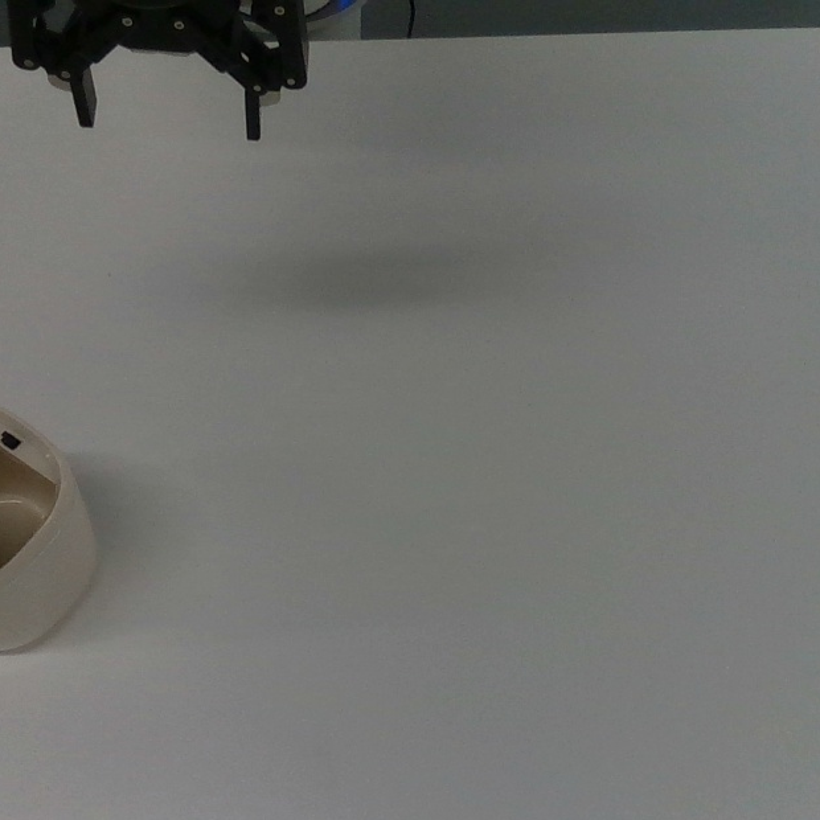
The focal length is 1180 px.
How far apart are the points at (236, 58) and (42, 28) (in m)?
0.106
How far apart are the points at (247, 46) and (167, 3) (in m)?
0.085
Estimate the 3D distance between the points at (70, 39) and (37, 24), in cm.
3.2
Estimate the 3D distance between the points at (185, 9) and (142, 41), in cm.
3.4
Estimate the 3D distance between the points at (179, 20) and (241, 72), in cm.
4.9
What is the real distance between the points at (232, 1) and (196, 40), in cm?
2.7
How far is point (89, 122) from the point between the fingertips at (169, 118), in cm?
4.5
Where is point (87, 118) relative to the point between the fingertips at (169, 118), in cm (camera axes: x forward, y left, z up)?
-1.3, 4.3, -0.4
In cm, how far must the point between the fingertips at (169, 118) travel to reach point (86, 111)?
4.6
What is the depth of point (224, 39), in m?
0.615
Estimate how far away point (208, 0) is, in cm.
57.6
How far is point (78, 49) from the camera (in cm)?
60.0
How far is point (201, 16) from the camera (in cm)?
58.4
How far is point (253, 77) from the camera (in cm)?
62.0
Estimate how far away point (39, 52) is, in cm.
61.0
